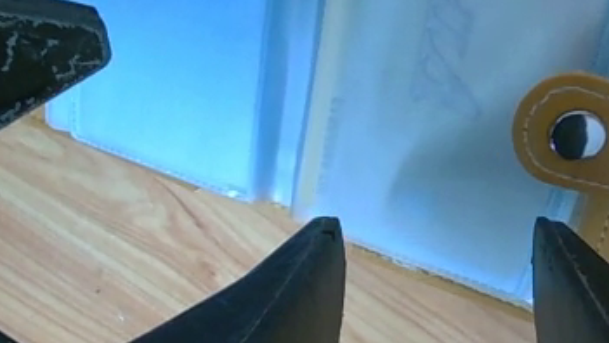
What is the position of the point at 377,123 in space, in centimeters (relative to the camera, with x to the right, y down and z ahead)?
(1.6, -1.0, 16.0)

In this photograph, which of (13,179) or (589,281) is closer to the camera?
(589,281)

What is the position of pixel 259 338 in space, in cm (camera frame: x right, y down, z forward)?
(-0.5, 1.9, 8.9)

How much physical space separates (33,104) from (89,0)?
50 millimetres

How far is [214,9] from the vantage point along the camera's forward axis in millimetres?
168

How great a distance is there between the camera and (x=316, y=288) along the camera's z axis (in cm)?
12.1

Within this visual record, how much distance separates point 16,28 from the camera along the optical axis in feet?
0.427

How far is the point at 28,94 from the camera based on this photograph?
0.141 m

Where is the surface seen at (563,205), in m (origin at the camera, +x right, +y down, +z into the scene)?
(0.053, 0.007, 0.145)

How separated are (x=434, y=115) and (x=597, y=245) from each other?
1.77 inches

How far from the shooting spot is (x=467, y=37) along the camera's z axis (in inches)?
5.60

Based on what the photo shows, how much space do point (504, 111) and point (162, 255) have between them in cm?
11.5

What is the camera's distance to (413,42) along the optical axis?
0.148 metres

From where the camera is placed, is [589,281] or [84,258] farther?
[84,258]

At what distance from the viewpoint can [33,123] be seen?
0.225 meters

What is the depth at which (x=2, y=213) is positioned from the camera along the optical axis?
0.246 metres

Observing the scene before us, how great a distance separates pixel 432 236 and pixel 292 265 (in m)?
0.056

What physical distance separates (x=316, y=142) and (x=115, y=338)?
0.371ft

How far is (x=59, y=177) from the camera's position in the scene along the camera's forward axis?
0.228 meters

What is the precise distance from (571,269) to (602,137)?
0.027 metres
